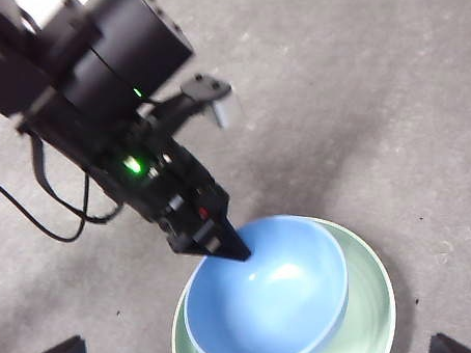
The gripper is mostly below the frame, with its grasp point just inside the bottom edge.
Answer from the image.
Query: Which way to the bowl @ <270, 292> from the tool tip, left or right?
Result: right
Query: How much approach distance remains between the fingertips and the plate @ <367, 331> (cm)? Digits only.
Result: 23.4
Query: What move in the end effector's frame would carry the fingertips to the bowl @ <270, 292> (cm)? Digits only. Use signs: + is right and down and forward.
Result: 1.1, 12.4, 26.5
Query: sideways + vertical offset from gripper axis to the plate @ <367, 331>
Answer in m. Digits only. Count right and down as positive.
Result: 0.092, 0.144
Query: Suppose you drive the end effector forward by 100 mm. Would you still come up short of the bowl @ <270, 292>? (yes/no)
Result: Yes
